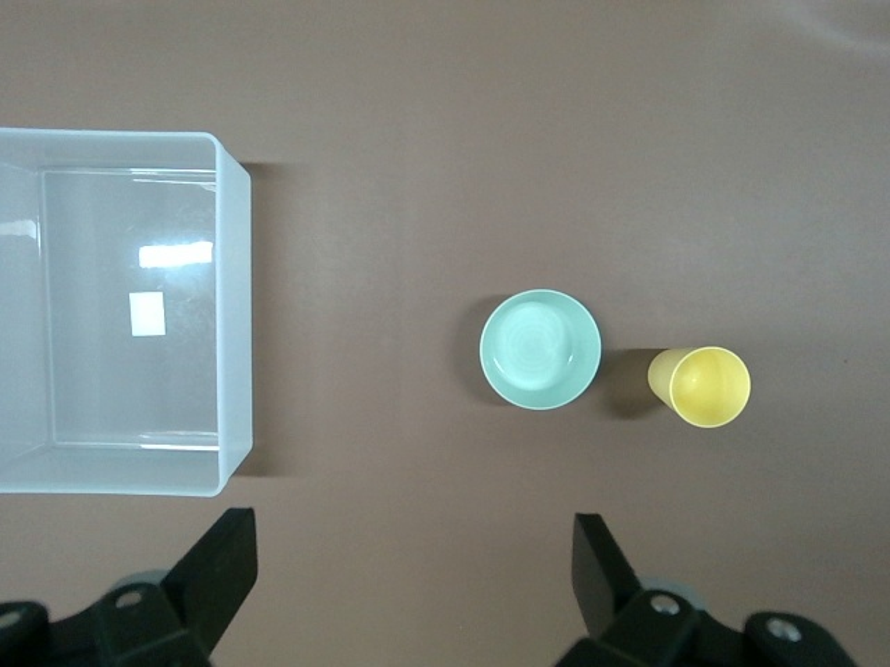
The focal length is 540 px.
1. Relative to the yellow cup, which way, right or left in the camera view, is the gripper's sideways misalignment?
1: left
2: right
1
2. In normalised coordinates running from -1 at the left edge to +1 at the right edge, is the yellow cup's horizontal coordinate positive or negative?
1: negative
2: positive
2
